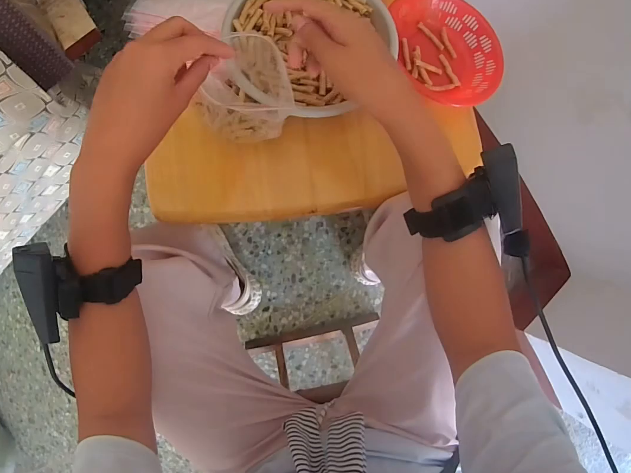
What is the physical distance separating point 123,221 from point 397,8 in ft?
1.281

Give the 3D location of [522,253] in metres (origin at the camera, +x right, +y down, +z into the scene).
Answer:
(0.182, 0.019, 0.282)

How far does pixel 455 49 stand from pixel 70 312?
20.49 inches

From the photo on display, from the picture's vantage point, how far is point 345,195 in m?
0.421

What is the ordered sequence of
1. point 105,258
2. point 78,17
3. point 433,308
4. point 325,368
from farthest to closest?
point 325,368
point 78,17
point 433,308
point 105,258

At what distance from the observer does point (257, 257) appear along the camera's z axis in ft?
2.788

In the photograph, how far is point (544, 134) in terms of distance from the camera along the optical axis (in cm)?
70.8

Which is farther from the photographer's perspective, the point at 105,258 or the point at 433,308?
the point at 433,308

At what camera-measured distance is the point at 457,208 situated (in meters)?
0.265

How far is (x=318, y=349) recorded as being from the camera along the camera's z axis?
34.30 inches

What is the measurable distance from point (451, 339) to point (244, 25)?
15.11 inches

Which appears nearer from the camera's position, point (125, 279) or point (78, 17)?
point (125, 279)

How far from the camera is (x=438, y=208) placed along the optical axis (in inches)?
10.47

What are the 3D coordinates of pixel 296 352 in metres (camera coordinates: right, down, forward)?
(-0.043, 0.284, 0.863)

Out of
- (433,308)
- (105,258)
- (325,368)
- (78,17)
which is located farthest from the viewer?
(325,368)

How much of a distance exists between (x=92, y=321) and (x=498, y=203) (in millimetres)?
331

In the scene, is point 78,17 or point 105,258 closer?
point 105,258

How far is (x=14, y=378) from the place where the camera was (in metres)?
0.816

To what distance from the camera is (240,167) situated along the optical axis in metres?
0.412

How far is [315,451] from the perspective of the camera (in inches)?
13.43

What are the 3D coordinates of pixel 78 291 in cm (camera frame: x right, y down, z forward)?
(-16.3, 4.3, 21.4)

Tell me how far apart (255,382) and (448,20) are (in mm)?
528

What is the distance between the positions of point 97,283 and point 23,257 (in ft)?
0.192
